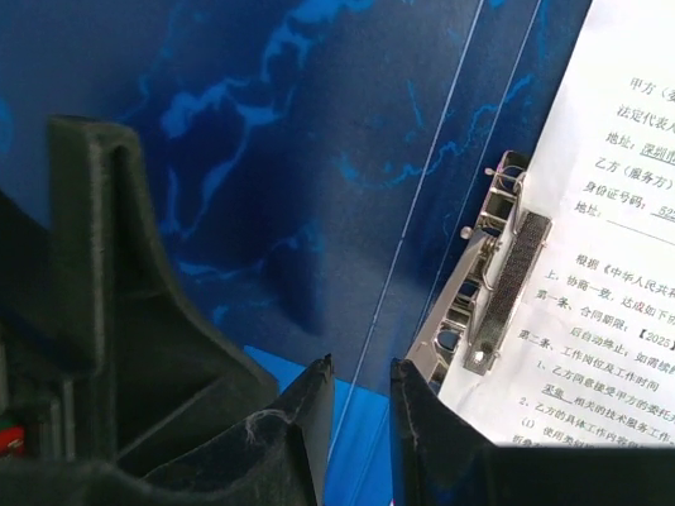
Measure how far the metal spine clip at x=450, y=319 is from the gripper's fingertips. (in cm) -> 7.7cm
